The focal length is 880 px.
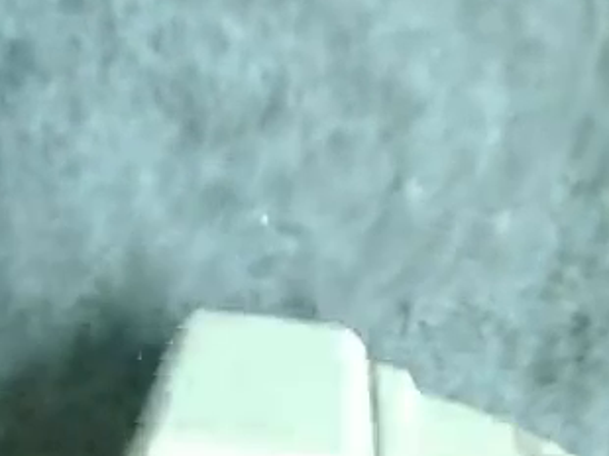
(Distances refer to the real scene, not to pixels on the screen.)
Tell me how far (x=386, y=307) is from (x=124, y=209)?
0.04m

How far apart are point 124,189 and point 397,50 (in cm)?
3.5

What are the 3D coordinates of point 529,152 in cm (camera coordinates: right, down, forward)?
(2.7, -0.9, 11.1)

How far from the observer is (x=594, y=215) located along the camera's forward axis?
0.12 metres

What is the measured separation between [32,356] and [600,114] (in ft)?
0.25

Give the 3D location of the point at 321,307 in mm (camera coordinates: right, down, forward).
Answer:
(2, 10, 112)

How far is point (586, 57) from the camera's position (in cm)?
10.9

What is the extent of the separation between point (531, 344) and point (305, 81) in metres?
0.05

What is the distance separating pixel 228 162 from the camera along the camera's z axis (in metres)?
0.10

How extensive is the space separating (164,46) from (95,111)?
0.035 feet

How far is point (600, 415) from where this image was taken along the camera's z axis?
125 millimetres

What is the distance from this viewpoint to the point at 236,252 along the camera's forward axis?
0.11 metres

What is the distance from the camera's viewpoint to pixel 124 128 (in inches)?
3.97

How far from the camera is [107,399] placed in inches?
4.34

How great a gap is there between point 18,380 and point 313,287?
0.04 meters

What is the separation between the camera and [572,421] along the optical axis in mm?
124

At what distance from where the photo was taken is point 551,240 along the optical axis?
115 millimetres

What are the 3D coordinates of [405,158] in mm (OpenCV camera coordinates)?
(12, -8, 108)
